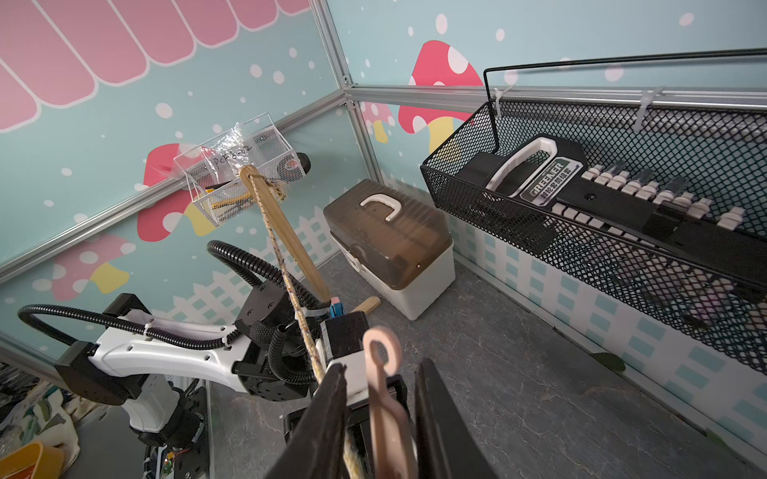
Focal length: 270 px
Question: Which direction and how far sideways to align the fingertips with the white clip located at (648, 95)? Measure in centimeters. Return JSON. Count left as positive.
Answer: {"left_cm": -26.0}

Question: Along the direction of approach, how far does the white clip located at (648, 95) lie ahead of the tips? Measure in centimeters. Return JSON.
Answer: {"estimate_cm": 23.1}

